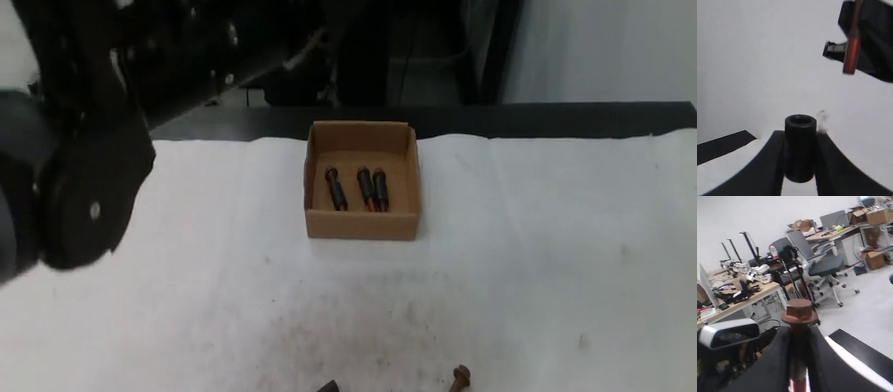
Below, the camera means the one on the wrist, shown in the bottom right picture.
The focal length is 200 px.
Who's closer to the camera, the point at (x=851, y=210) or the rusty bolt @ (x=798, y=312)?
The rusty bolt @ (x=798, y=312)
Who's closer to the camera, the point at (x=889, y=270) or the point at (x=743, y=229)?
The point at (x=889, y=270)
Who's closer to the camera, the point at (x=735, y=240) or the point at (x=798, y=321)?
The point at (x=798, y=321)
Who's closer to the camera, the point at (x=817, y=215) or the point at (x=741, y=352)?
The point at (x=741, y=352)
what's the real distance the point at (x=798, y=321) to the point at (x=735, y=240)
4.69 m
